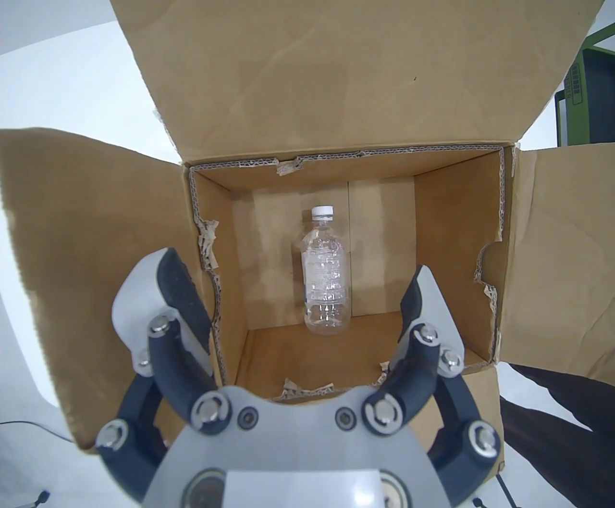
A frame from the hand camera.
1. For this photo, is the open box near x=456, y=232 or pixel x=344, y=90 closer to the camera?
Of pixel x=344, y=90 and the open box near x=456, y=232, the one nearer the lens is pixel x=344, y=90.
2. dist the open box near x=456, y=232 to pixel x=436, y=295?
Between the open box near x=456, y=232 and pixel x=436, y=295, the distance is 23 cm.
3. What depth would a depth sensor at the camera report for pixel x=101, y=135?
Pixel x=101, y=135 lies at roughly 32 cm from the camera.
